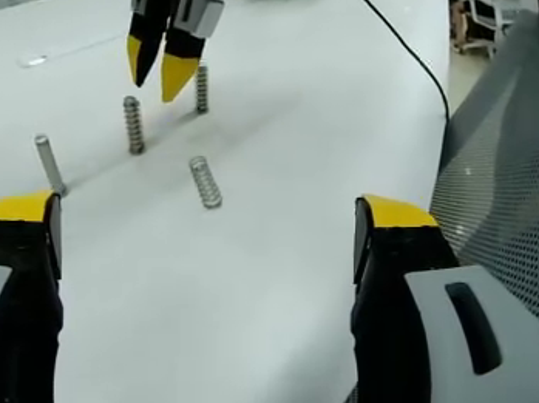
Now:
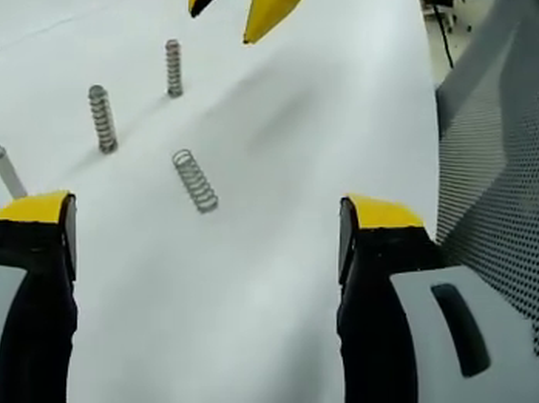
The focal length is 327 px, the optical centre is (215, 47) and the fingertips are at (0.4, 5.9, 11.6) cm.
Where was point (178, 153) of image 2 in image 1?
[195, 159]
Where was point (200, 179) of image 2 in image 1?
[210, 182]
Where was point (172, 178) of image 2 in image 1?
[186, 179]
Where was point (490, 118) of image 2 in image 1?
[494, 142]
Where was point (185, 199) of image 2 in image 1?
[195, 197]
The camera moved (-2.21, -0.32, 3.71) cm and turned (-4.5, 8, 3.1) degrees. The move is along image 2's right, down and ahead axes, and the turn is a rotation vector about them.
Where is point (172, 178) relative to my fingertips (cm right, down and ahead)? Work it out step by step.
Match in image 1: (186, 179)
Lens distortion: too large to triangulate
Estimated depth: about 22.7 cm
Right of the camera: about -3.2 cm
Down from the camera: about 9.7 cm
Offset = (right, down, depth) - fingertips = (-3.2, 9.7, 22.7) - (0.4, 5.9, 11.6) = (-3.6, 3.8, 11.1) cm
If I closed now, would that point be between the fingertips? no
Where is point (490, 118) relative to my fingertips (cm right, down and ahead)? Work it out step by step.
Match in image 1: (494, 142)
Lens distortion: large, but it has little effect on this depth
With the camera's turn undone = (494, 142) rotated by (4.5, -8, -3.1) degrees = (423, 95)
Disparity in x = 423 - 490 = -67 px
Pixels from centre = 423 - 215 = 208 px
Depth = (focal length * move right - pixels from centre * move ahead) / disparity = (327 * (-2.21) - 208 * 3.71) / (-67) = (-722.67 - 771.68) / (-67) = -1494.35 / (-67) = 22.3 cm
Right of the camera: about 26.2 cm
Down from the camera: about 6.7 cm
Offset = (right, down, depth) - fingertips = (26.2, 6.7, 22.3) - (0.4, 5.9, 11.6) = (25.8, 0.8, 10.7) cm
If I closed now, would that point be between the fingertips? no
